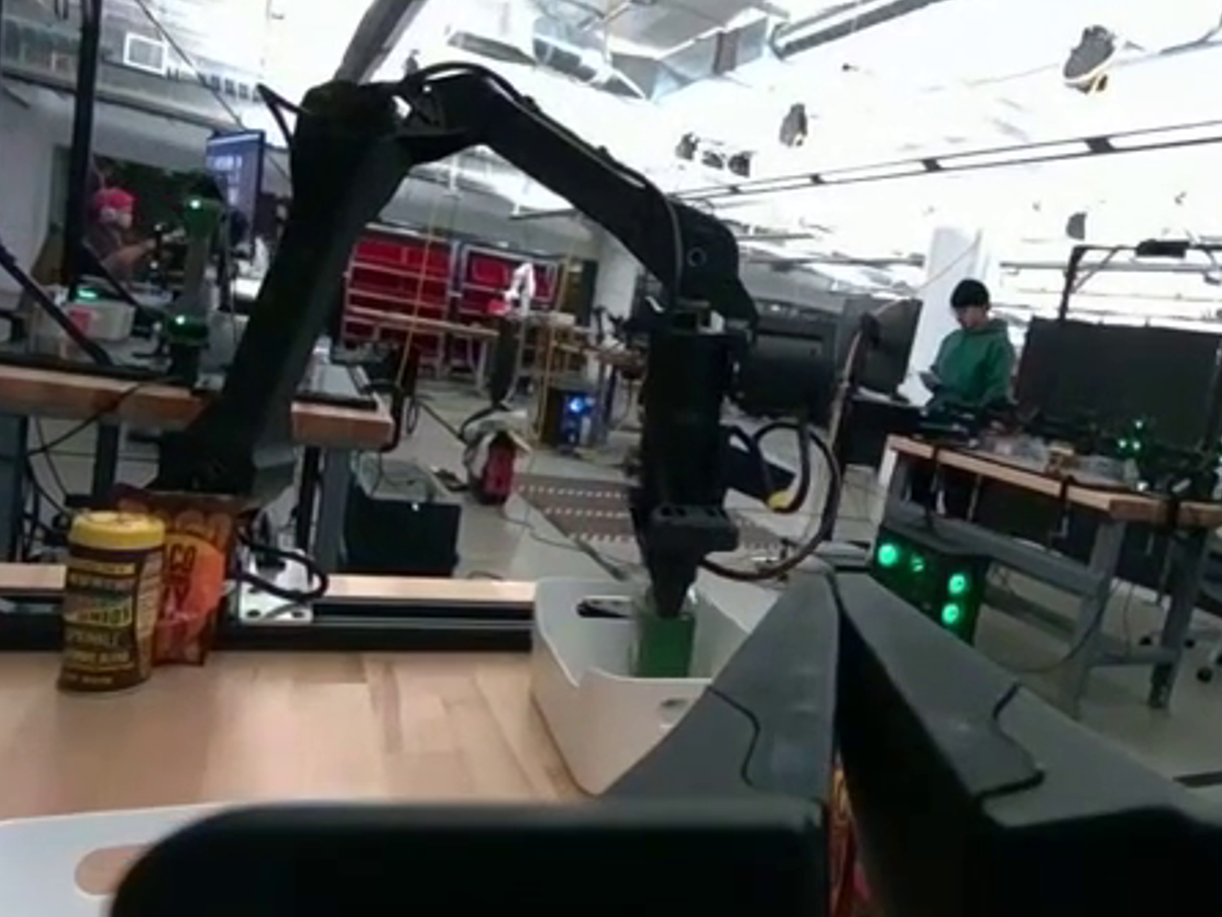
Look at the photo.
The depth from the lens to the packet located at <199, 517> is 23.9 inches.
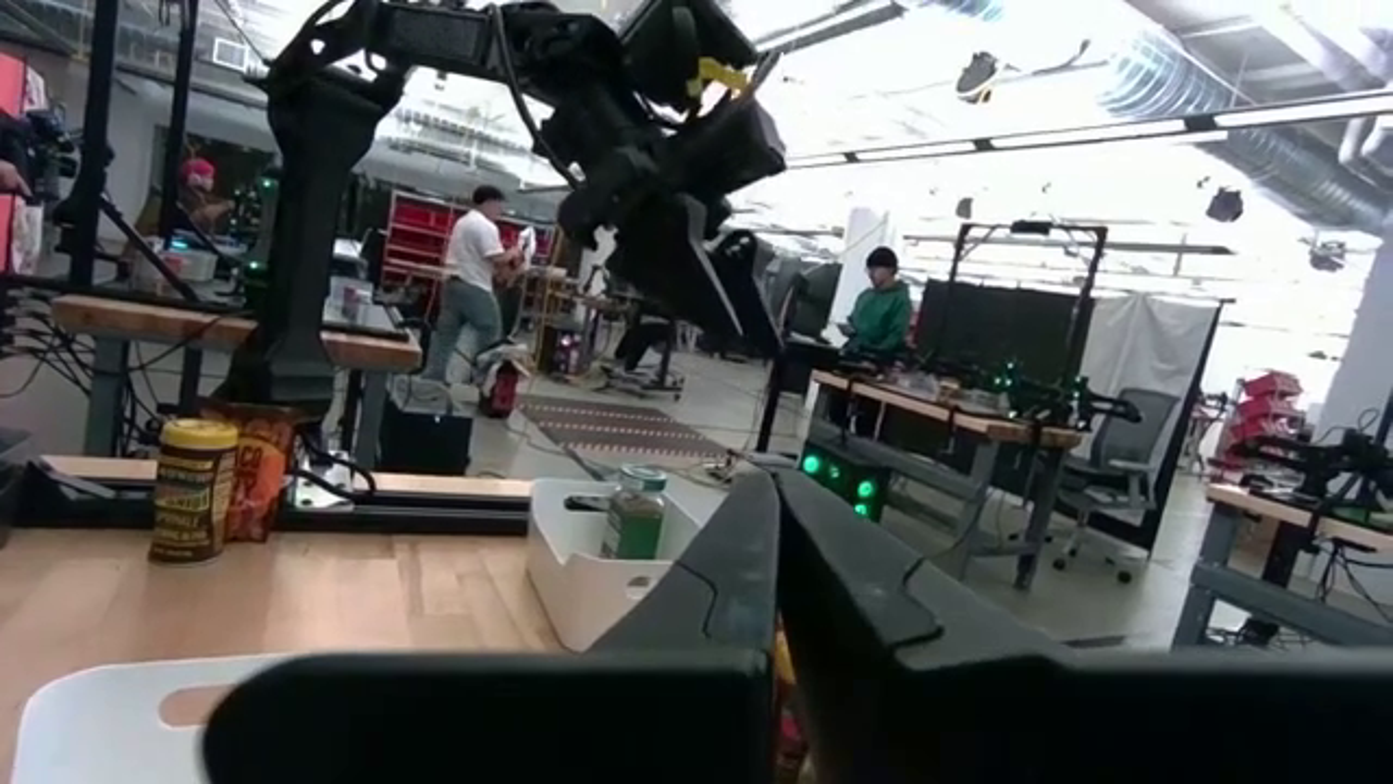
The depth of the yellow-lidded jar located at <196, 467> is 21.3 inches.
